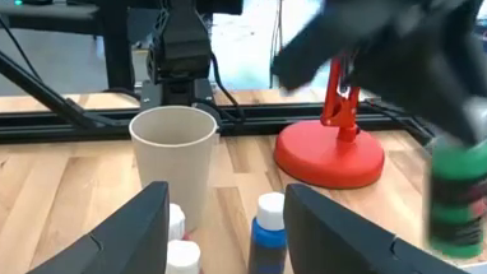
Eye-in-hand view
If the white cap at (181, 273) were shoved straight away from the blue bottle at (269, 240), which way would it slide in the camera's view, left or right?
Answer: Left.
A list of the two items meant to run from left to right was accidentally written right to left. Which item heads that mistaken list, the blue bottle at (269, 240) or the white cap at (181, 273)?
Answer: The blue bottle.
